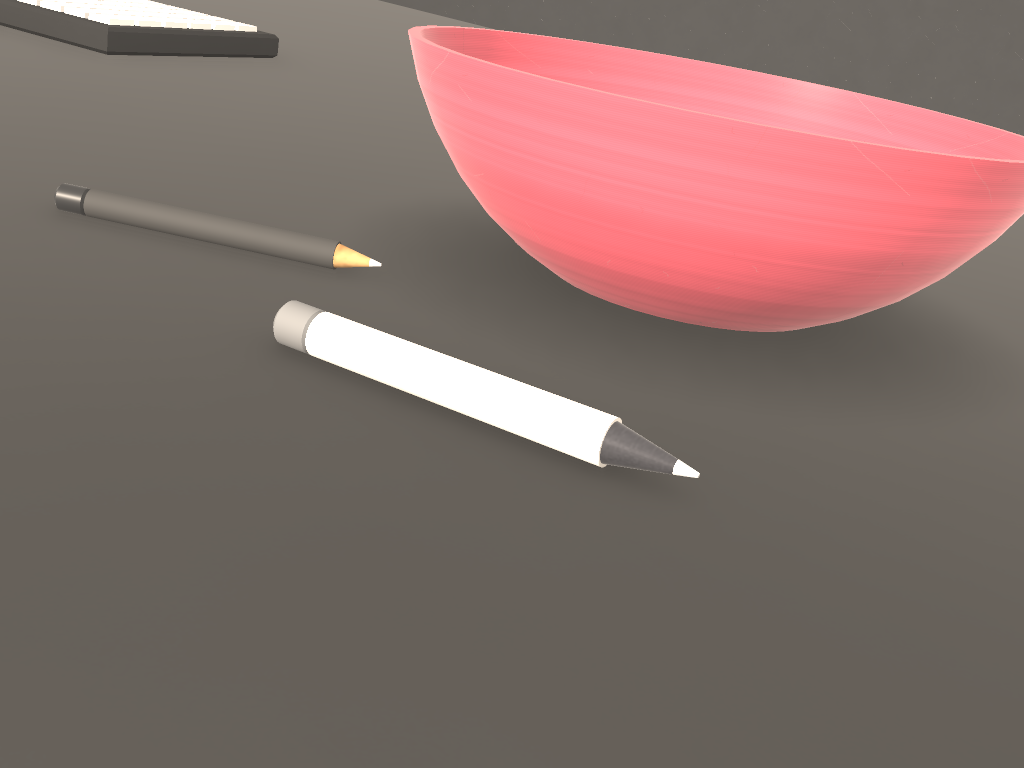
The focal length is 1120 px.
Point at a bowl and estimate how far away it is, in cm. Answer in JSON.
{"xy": [713, 179], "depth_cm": 24.4}
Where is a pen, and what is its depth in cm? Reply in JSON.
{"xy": [472, 390], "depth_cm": 21.0}
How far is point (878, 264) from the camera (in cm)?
26.4
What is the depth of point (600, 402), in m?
0.235
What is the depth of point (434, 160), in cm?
46.0
